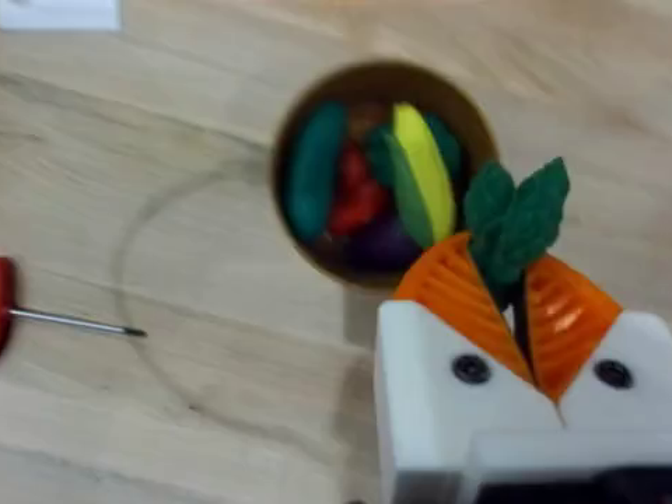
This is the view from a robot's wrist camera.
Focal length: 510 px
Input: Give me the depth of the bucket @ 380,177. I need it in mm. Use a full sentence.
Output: The picture puts the bucket @ 380,177 at a depth of 360 mm.
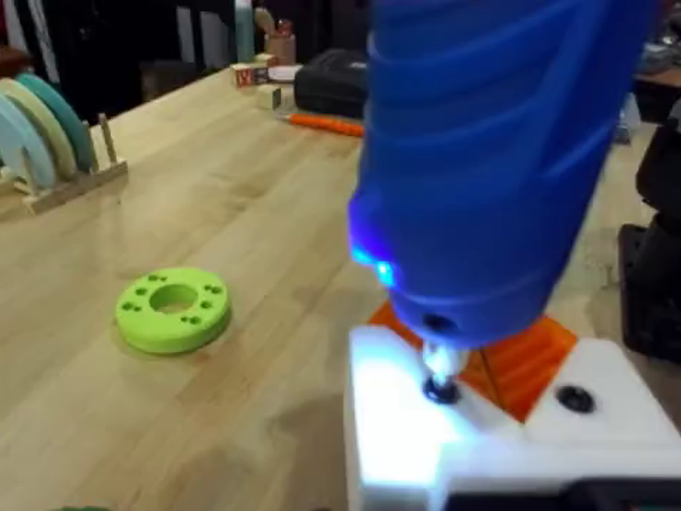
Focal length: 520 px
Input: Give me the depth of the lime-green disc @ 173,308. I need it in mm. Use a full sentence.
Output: The picture puts the lime-green disc @ 173,308 at a depth of 423 mm.
